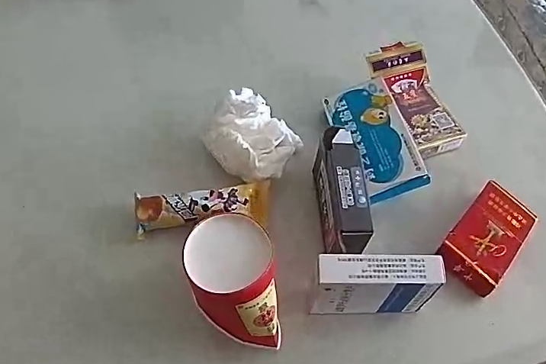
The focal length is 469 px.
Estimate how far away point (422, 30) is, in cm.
48.1
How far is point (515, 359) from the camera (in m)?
0.323
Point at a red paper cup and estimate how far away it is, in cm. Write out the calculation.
Location: (233, 282)
Edge pixels: (190, 287), (275, 279)
Size in pixels = sqrt((275 - 190)^2 + (287 - 279)^2) = 85 px
Actual size: about 4.9 cm
Depth = focal length * actual size / size in pixels = 469 * 4.9 / 85 = 27.0 cm
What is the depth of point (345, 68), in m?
0.449
